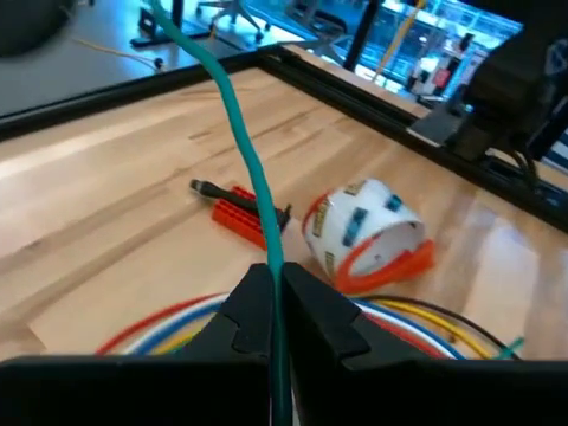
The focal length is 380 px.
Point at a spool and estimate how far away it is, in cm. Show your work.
Location: (373, 249)
Opposite edges: (319, 262), (413, 212)
Span in the image = √((413 − 319)² + (262 − 212)²) = 106 px
Physical span ≈ 8.2 cm
Distance = focal length × physical span / span in the image = 380 × 8.2 / 106 = 29.4 cm
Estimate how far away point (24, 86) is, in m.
2.004
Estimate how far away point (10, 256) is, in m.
0.294
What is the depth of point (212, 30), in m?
3.141
